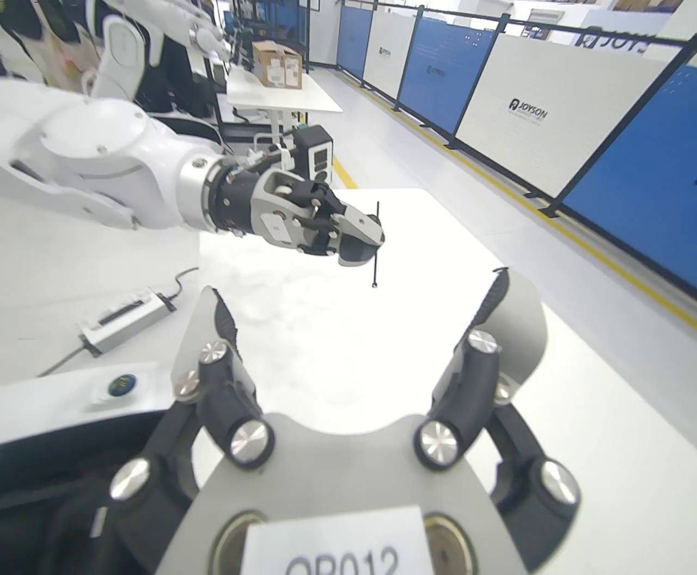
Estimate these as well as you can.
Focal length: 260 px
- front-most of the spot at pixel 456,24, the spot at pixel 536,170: The spot at pixel 536,170.
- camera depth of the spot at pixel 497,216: 2.01 m.
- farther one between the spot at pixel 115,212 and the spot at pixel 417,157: The spot at pixel 417,157.
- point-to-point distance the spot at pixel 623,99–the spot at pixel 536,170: 0.64 m.
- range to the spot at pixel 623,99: 1.62 m.
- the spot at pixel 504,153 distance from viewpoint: 2.42 m.
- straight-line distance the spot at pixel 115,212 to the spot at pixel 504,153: 3.02 m.
